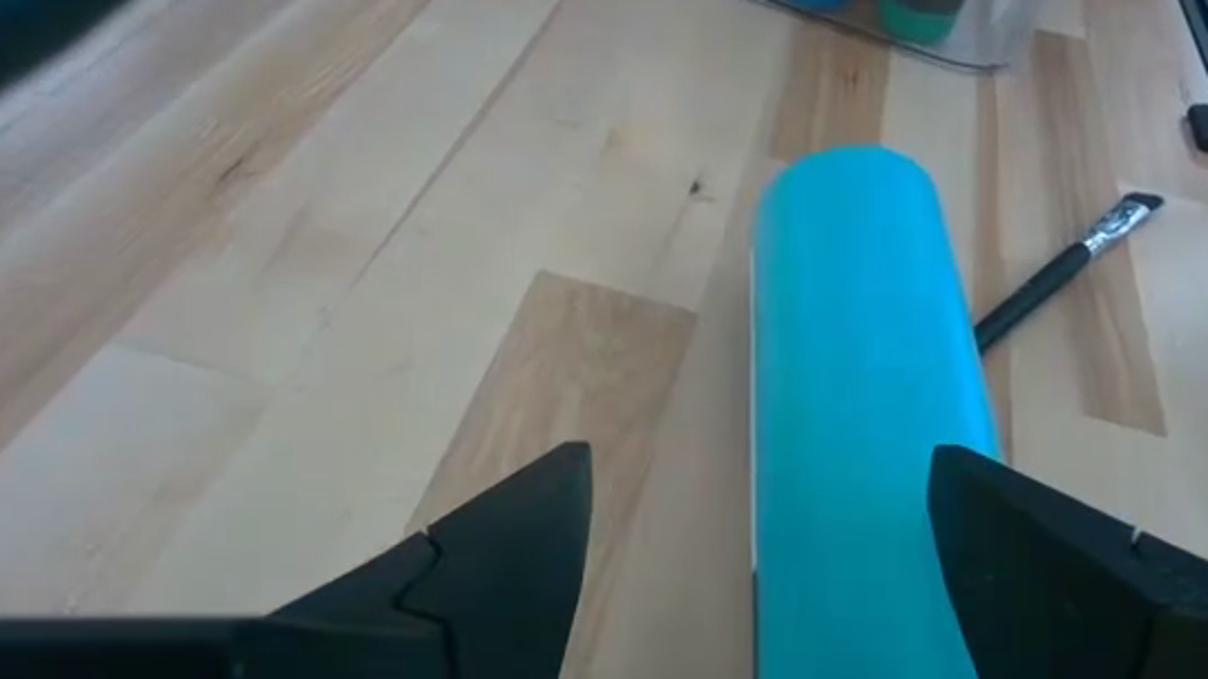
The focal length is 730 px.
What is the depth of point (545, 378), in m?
0.18
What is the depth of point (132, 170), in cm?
20.5
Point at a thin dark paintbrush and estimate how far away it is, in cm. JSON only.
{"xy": [1063, 273], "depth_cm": 22.4}
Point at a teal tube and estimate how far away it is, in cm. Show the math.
Position in the image: (860, 409)
Edge pixels: (752, 445), (996, 443)
Span in the image = √((996 - 752)² + (445 - 443)²) = 244 px
True span ≈ 4.5 cm
Distance from the camera = focal length · true span / span in the image = 730 · 4.5 / 244 = 13.5 cm
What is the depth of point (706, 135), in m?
0.25
